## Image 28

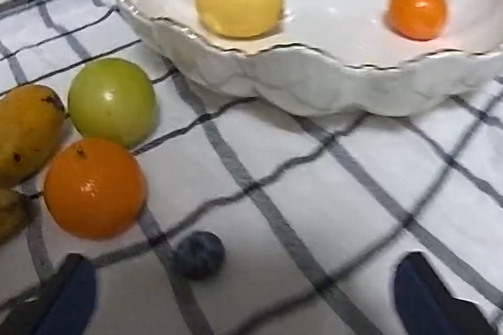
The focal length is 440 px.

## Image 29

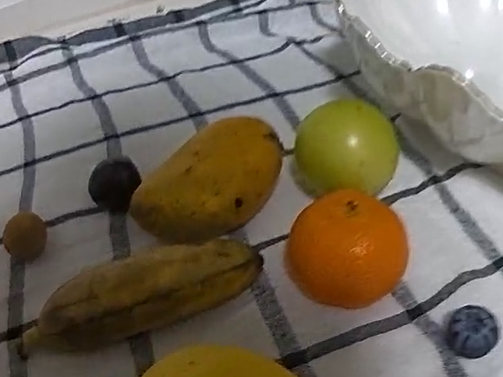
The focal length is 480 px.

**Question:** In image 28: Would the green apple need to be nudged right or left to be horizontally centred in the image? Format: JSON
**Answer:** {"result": "right"}

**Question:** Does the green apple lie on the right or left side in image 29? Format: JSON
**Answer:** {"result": "right"}

